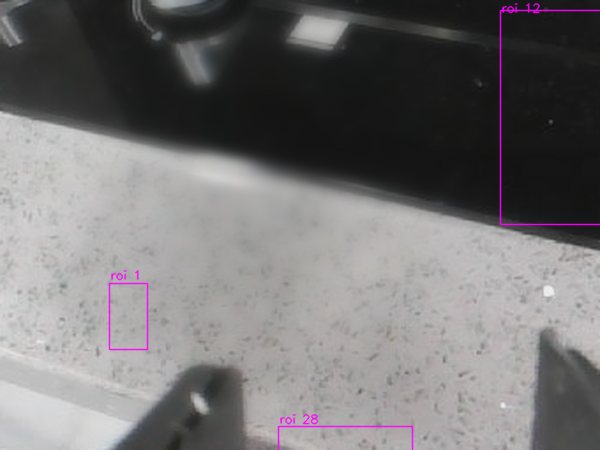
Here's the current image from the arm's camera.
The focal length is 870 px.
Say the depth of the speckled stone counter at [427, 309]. It's roughly 27.1 centimetres from the lens.
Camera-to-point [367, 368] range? 26.6 centimetres or so.
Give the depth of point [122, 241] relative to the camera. Around 30.5 centimetres.
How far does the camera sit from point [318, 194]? Around 29.8 centimetres.
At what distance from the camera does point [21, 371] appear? I'd estimate 29.1 centimetres.
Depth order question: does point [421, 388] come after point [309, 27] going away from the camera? no
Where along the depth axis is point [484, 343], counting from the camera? Approximately 26.2 centimetres.
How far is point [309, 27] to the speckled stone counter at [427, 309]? I'd say 12.5 centimetres.
